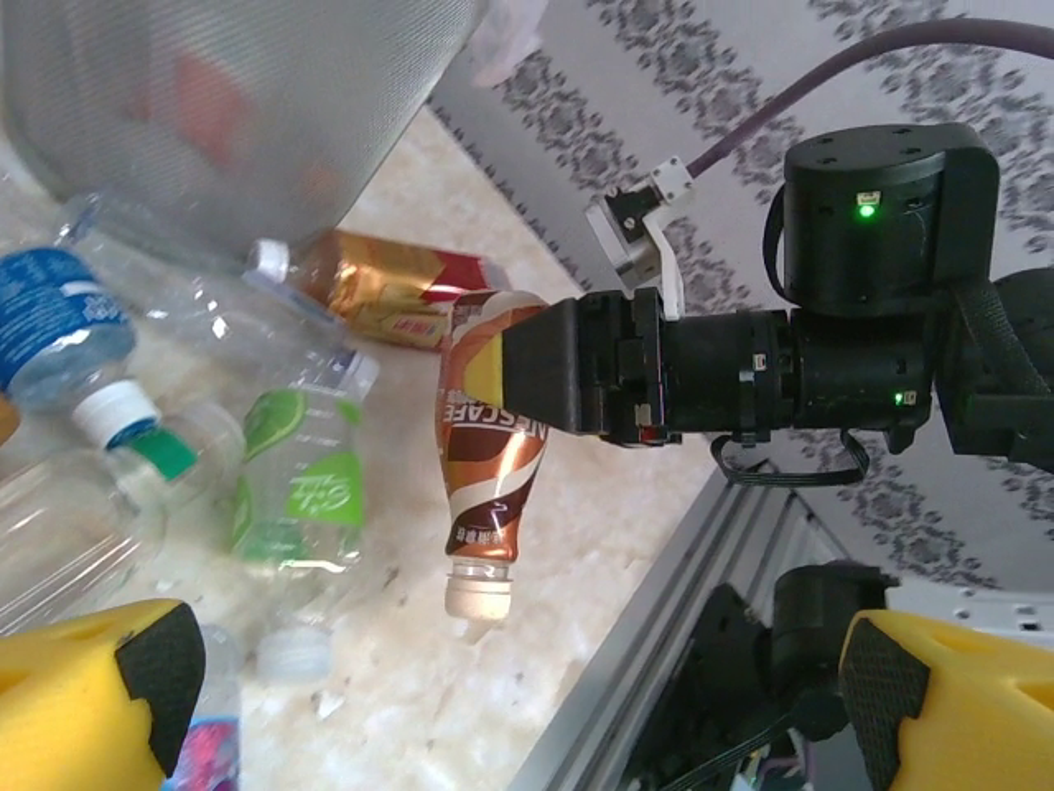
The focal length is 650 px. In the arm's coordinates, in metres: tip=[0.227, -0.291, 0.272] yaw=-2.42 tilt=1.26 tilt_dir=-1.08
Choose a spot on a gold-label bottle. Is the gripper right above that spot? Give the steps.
Gold-label bottle: pixel (387, 282)
Spot straight below the gripper: below the picture
Gap right in the picture: about 0.026 m
Gap up in the picture: about 0.299 m
Picture right, in the arm's axes = (cos(yaw), sin(yaw)) = (cos(-2.42), sin(-2.42)) = (-0.751, -0.661)
Picture up, in the arm's axes = (-sin(yaw), cos(yaw)) = (0.661, -0.751)
Move = gap right * picture right + gap up * picture up = 0.026 * (-0.751, -0.661) + 0.299 * (0.661, -0.751) = (0.178, -0.242) m
New position = tip + move = (0.227, -0.291) + (0.178, -0.242) = (0.405, -0.533) m
Distance to move = sqrt(0.178^2 + (-0.242)^2) = 0.300 m
Lined up (within 0.02 m)? 0.300 >= 0.02, so no
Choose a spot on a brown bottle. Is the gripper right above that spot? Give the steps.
Brown bottle: pixel (491, 445)
Spot straight below the gripper: below the picture
Gap right in the picture: about 0.077 m
Gap up in the picture: about 0.156 m
Picture right, in the arm's axes = (cos(yaw), sin(yaw)) = (cos(-2.42), sin(-2.42)) = (-0.751, -0.661)
Picture up, in the arm's axes = (-sin(yaw), cos(yaw)) = (0.661, -0.751)
Move = gap right * picture right + gap up * picture up = 0.077 * (-0.751, -0.661) + 0.156 * (0.661, -0.751) = (0.045, -0.168) m
New position = tip + move = (0.227, -0.291) + (0.045, -0.168) = (0.272, -0.459) m
Distance to move = sqrt(0.045^2 + (-0.168)^2) = 0.174 m
Lined up (within 0.02 m)? 0.174 >= 0.02, so no
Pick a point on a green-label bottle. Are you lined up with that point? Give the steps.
Green-label bottle: pixel (297, 486)
Spot straight below the gripper: below the picture
Gap right in the picture: about 0.008 m
Gap up in the picture: about 0.138 m
Picture right, in the arm's axes = (cos(yaw), sin(yaw)) = (cos(-2.42), sin(-2.42)) = (-0.751, -0.661)
Picture up, in the arm's axes = (-sin(yaw), cos(yaw)) = (0.661, -0.751)
Move = gap right * picture right + gap up * picture up = 0.008 * (-0.751, -0.661) + 0.138 * (0.661, -0.751) = (0.085, -0.109) m
New position = tip + move = (0.227, -0.291) + (0.085, -0.109) = (0.312, -0.400) m
Distance to move = sqrt(0.085^2 + (-0.109)^2) = 0.138 m
Lined up (within 0.02 m)? 0.138 >= 0.02, so no
